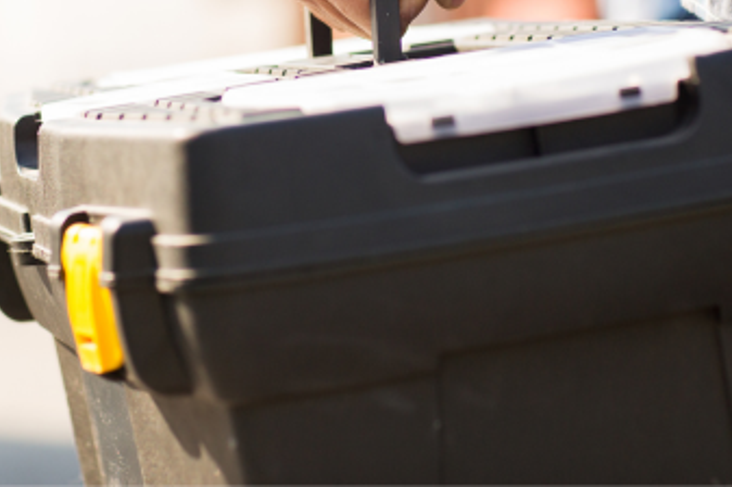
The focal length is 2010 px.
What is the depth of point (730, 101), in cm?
84.0
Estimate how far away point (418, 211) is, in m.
0.802
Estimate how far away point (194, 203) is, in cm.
79.0
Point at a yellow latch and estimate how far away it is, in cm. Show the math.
Pixel: (90, 301)
Edges: (77, 225), (103, 372)
Span in the image = √((103 − 77)² + (372 − 225)²) = 149 px
Actual span ≈ 6.2 cm
Depth = focal length × actual span ÷ span in the image = 2010 × 6.2 ÷ 149 = 83.6 cm
